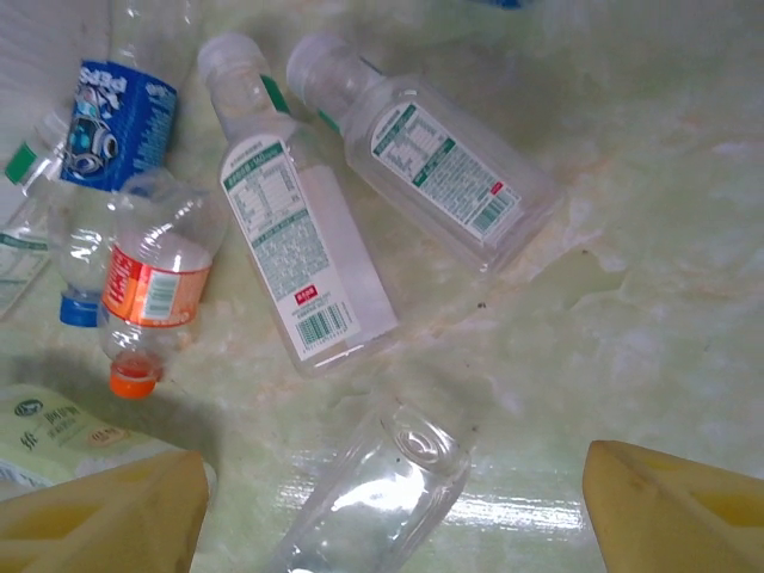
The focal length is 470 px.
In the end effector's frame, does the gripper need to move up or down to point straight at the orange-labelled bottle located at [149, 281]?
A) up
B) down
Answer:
B
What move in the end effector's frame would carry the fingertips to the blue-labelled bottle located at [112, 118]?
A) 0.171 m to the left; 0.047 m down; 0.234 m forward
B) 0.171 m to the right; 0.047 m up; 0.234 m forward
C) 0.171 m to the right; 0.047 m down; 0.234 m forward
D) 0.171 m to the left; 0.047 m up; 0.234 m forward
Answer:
D
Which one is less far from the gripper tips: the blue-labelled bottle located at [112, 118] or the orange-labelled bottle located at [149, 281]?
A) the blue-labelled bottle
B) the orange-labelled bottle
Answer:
B
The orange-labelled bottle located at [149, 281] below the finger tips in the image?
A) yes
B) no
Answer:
B
